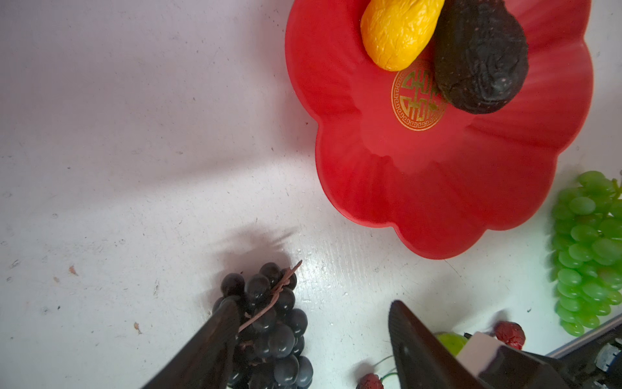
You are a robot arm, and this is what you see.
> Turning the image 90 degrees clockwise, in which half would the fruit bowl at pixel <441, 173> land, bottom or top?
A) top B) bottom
B
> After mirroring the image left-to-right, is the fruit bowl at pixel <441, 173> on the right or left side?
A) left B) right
A
